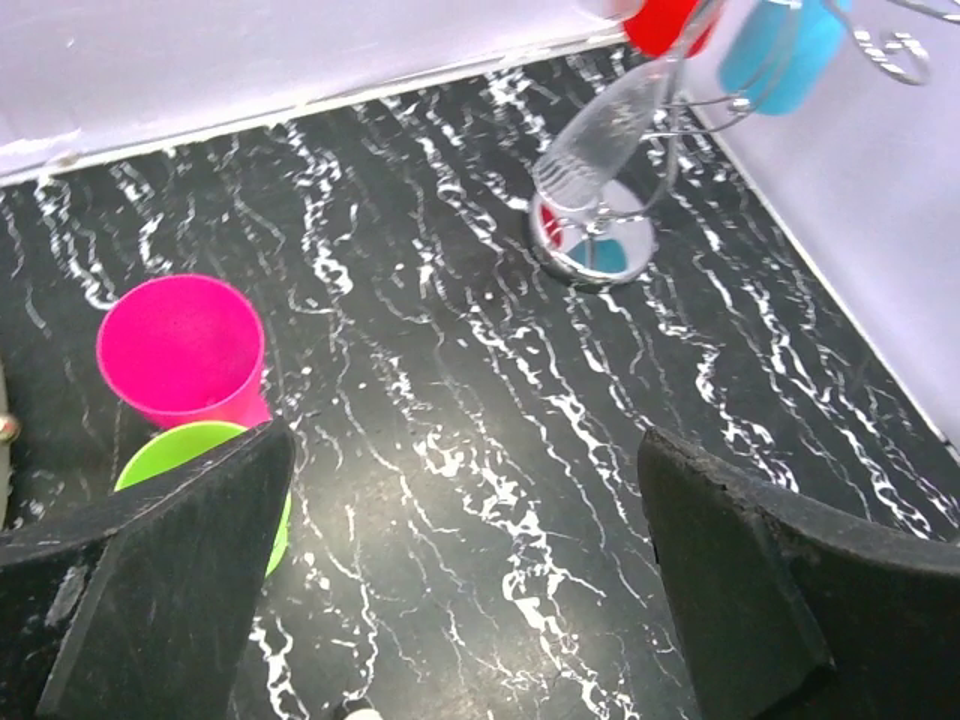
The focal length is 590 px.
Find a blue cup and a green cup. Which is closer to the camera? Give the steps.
Blue cup: pixel (791, 78), depth: about 47.5 cm
Green cup: pixel (188, 441), depth: about 30.8 cm
Comparison: 30.8 < 47.5
Closer: green cup
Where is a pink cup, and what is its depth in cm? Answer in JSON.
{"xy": [182, 338], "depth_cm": 37.3}
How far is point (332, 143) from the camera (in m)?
0.593
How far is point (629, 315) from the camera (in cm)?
61.0
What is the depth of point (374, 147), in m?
0.605
